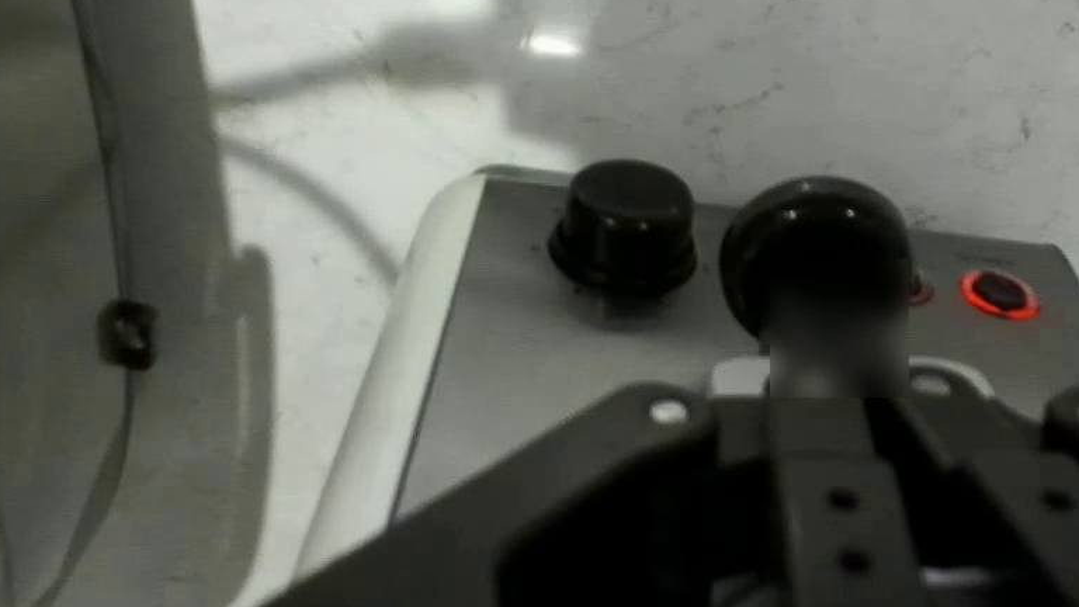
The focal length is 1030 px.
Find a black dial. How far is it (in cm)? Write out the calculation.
Pixel: (627, 229)
Opposite edges: (563, 205), (697, 258)
Size in pixels = sqrt((697 - 563)^2 + (258 - 205)^2) = 144 px
Real size ≈ 2.8 cm
Distance from the camera = focal length * real size / size in pixels = 1030 * 2.8 / 144 = 20.0 cm
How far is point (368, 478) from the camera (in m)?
0.15
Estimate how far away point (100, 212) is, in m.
0.21
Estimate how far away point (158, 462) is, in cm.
31.1
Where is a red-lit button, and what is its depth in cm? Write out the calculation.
Pixel: (1001, 294)
Opposite edges: (960, 281), (1040, 308)
Size in pixels = sqrt((1040 - 960)^2 + (308 - 281)^2) = 84 px
Real size ≈ 1.6 cm
Distance from the camera = focal length * real size / size in pixels = 1030 * 1.6 / 84 = 19.6 cm
